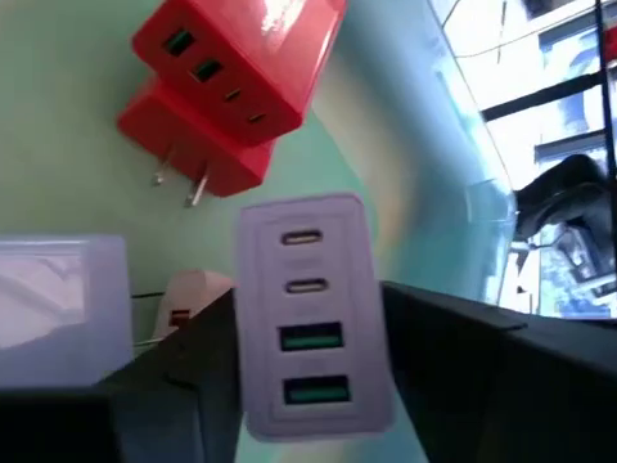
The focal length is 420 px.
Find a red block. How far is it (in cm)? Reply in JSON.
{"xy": [162, 122], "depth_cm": 12.3}
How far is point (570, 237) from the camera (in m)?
2.273
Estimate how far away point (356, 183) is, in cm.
22.7
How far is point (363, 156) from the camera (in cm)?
23.3
